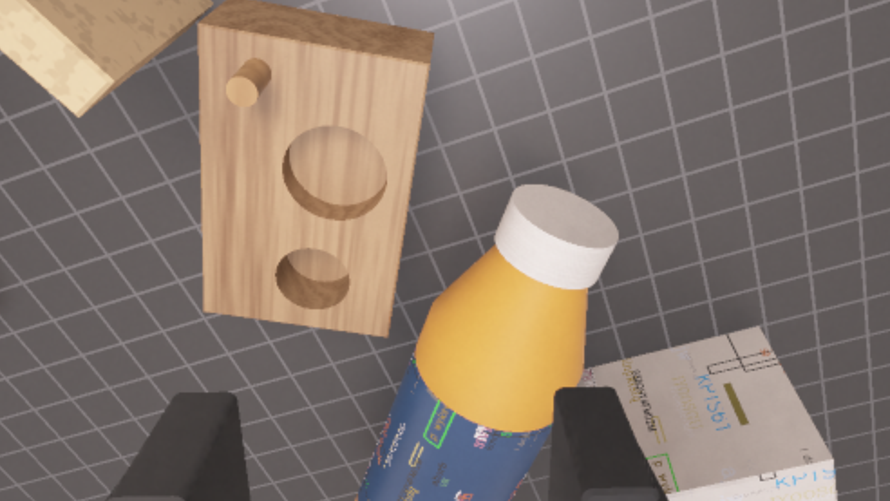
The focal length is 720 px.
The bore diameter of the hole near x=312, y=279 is 20 millimeters.
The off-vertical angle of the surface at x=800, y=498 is 90 deg.
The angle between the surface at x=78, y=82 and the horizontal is 0 deg.
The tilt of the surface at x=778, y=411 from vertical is 0 deg.
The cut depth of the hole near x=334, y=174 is 8 millimeters.
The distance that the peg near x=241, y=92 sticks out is 13 millimeters.
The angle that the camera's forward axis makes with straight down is 32 deg.
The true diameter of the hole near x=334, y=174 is 26 millimeters.
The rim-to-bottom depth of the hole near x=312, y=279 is 14 millimeters.
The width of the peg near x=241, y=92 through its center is 7 millimeters.
